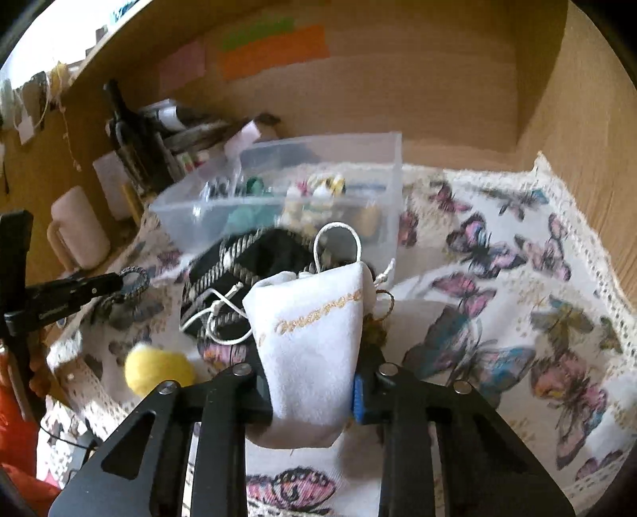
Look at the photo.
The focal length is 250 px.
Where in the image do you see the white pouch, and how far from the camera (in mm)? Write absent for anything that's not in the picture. (314, 358), 80 mm
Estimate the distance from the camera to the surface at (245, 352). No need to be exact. Roughly 160 mm from the viewpoint.
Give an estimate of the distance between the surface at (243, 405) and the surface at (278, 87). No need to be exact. 450 mm or so.
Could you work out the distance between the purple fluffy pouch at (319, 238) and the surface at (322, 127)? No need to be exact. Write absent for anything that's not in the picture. absent
